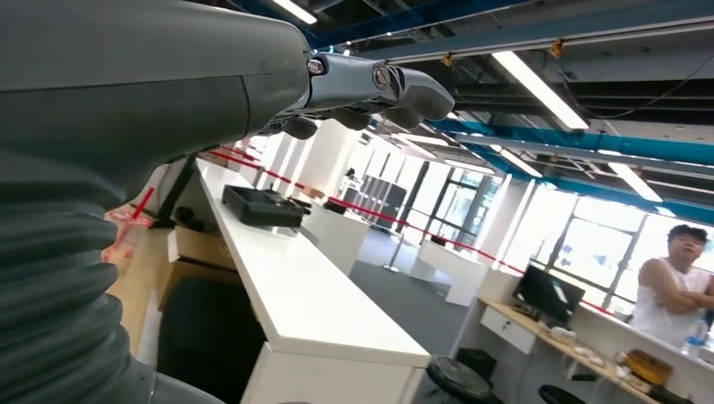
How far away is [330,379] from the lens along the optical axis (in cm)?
37.5

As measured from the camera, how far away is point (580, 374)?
210.6 centimetres

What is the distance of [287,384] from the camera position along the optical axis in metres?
0.35

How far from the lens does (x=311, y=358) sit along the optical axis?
1.183 feet
